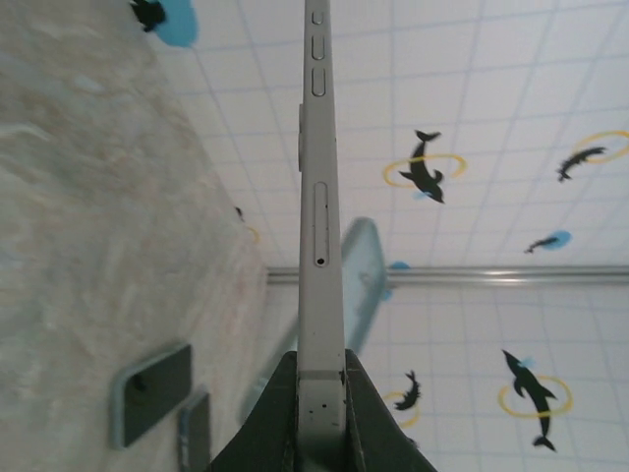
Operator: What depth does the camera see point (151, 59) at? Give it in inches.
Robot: Roughly 17.4 in from the viewpoint.
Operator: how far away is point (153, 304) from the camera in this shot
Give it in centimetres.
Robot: Close to 44.0 cm.
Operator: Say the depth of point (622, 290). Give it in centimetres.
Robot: The camera is 82.7 cm from point (622, 290).
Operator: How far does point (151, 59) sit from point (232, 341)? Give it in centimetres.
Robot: Around 45.4 cm.
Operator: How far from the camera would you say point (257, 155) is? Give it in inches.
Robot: Its depth is about 24.3 in.
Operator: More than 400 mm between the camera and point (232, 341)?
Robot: Yes
